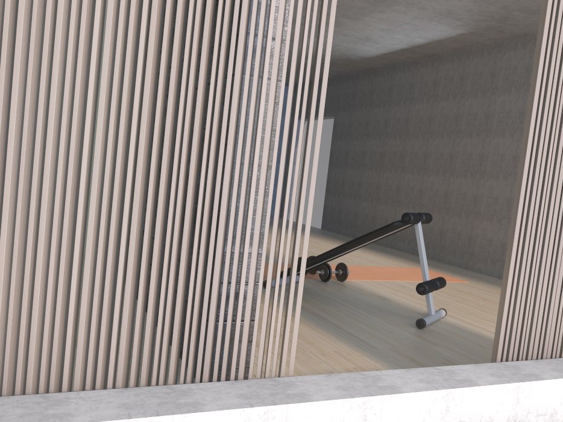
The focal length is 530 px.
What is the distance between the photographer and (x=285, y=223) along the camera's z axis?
169 cm

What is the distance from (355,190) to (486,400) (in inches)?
280

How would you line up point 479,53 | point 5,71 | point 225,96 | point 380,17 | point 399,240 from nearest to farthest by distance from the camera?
point 5,71
point 225,96
point 380,17
point 479,53
point 399,240

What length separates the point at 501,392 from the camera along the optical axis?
1.90 metres

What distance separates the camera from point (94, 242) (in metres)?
1.46

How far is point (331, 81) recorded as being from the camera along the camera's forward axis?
388 inches

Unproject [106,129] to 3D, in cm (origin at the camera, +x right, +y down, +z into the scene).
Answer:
(-48, -22, 144)

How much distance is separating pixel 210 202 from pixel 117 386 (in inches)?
23.1

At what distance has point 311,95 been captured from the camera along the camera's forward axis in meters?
1.70

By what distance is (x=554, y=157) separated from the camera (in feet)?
7.28

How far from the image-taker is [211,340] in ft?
5.32

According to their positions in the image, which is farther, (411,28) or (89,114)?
(411,28)

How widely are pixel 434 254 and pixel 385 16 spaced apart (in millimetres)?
3107

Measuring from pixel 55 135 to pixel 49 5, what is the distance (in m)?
0.32

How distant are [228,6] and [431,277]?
472cm

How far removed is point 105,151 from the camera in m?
1.46

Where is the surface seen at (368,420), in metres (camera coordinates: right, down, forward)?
(0.27, 0.65, 1.66)

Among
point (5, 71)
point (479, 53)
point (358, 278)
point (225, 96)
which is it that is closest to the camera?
point (5, 71)

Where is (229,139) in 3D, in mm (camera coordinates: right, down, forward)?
(-154, -211, 1578)

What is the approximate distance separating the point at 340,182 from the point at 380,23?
11.6 feet

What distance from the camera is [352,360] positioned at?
276cm

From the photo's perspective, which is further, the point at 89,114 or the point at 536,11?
the point at 536,11

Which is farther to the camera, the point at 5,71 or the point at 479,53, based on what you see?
the point at 479,53
